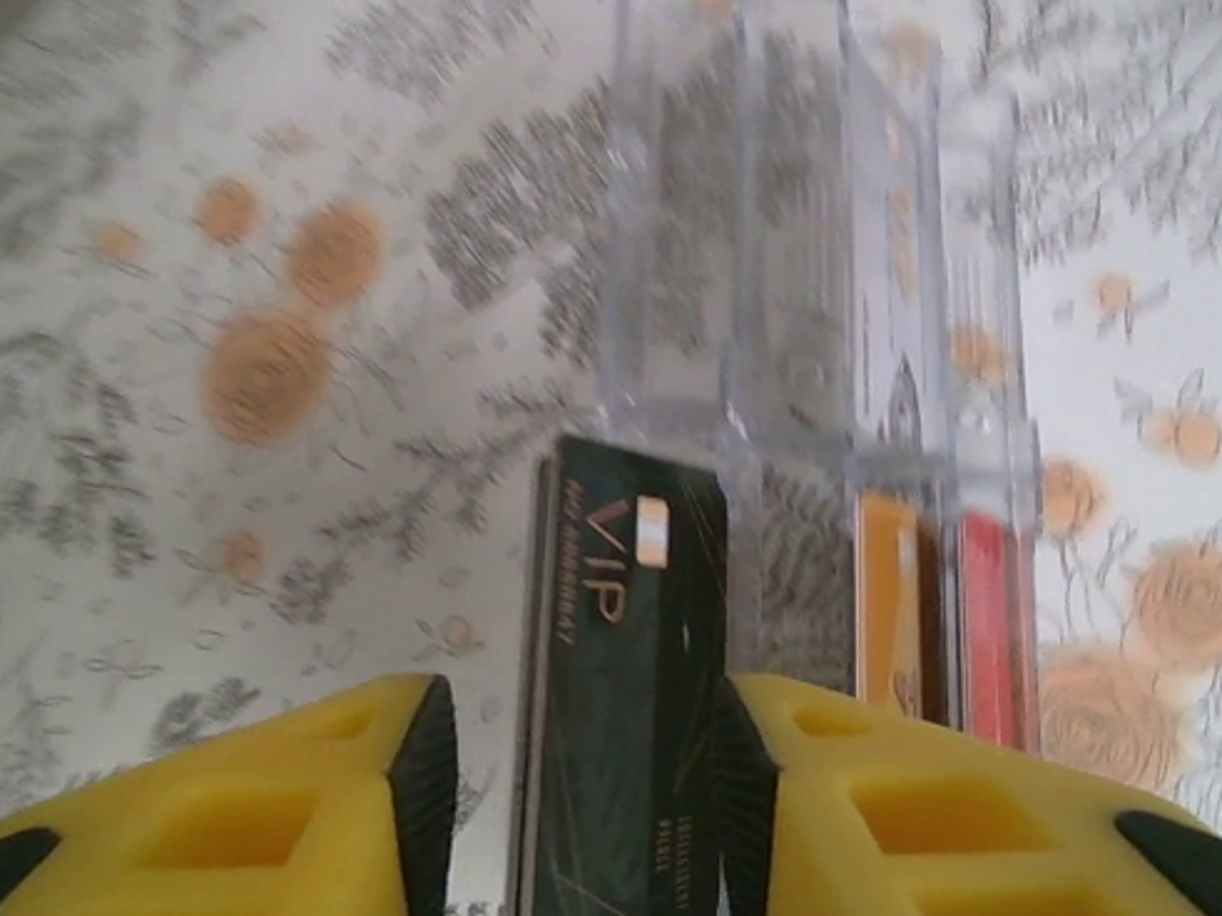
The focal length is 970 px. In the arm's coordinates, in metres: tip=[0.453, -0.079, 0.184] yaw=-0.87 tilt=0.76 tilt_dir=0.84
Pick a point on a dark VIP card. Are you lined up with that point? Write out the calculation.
Dark VIP card: at (615, 850)
Going straight down, the gripper lands at: (638, 696)
Offset right in the picture ≈ -0.004 m
Offset up in the picture ≈ -0.022 m
Picture right, in the arm's axes = (cos(yaw), sin(yaw)) = (cos(-0.87), sin(-0.87)) = (0.645, -0.764)
Picture up, in the arm's axes = (-sin(yaw), cos(yaw)) = (0.764, 0.645)
Move = offset right × picture right + offset up × picture up = -0.004 × (0.645, -0.764) + (-0.022) × (0.764, 0.645) = (-0.019, -0.011) m
Target = tip + move = (0.453, -0.079) + (-0.019, -0.011) = (0.434, -0.090) m
Distance to move = √((-0.019)² + (-0.011)²) = 0.022 m
Lined up (within 0.02 m)? 0.022 ≥ 0.02, so no
